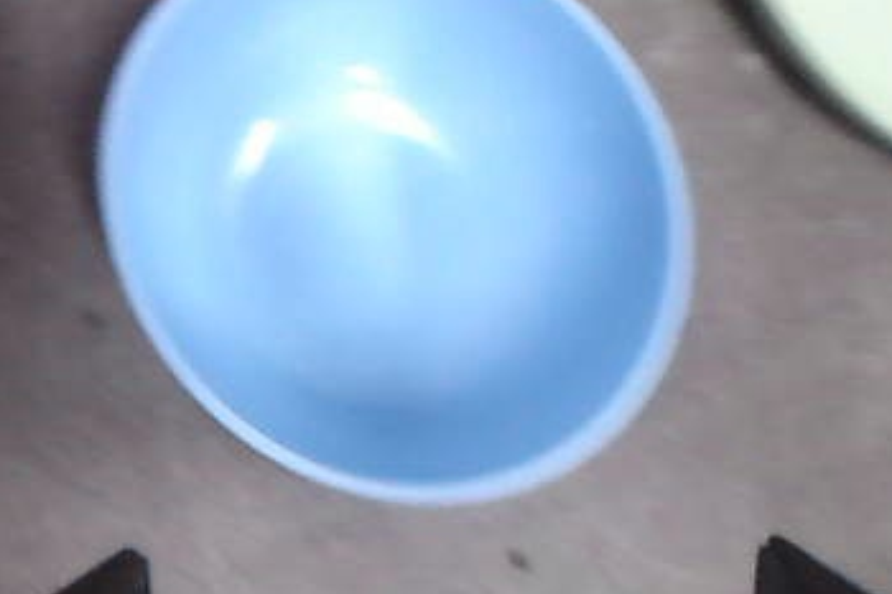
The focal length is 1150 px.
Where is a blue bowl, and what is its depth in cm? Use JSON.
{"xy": [396, 189], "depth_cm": 31.2}
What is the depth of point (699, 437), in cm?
33.3
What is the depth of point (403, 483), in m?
0.247
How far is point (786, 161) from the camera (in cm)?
36.5
